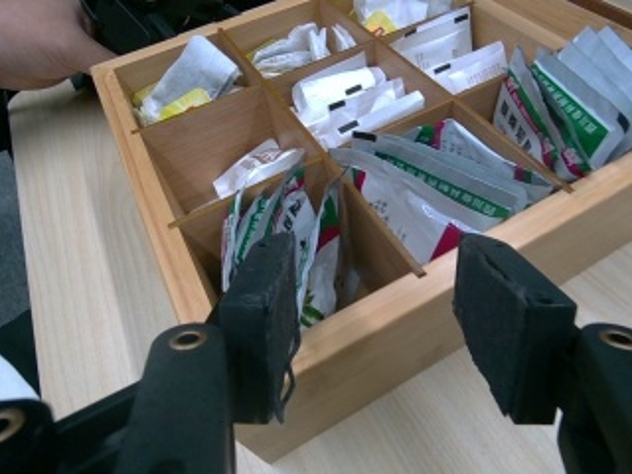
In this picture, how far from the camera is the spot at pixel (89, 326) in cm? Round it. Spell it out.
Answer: Twenty-four centimetres
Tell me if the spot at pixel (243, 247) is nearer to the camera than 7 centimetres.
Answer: No
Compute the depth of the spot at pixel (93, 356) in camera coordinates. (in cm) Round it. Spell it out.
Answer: Twenty-three centimetres
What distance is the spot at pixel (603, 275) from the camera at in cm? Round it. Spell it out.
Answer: Twenty-two centimetres
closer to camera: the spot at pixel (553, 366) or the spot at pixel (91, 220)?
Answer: The spot at pixel (553, 366)
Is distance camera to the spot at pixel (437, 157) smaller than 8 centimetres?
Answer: No
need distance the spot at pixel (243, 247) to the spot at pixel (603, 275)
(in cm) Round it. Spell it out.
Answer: Nineteen centimetres
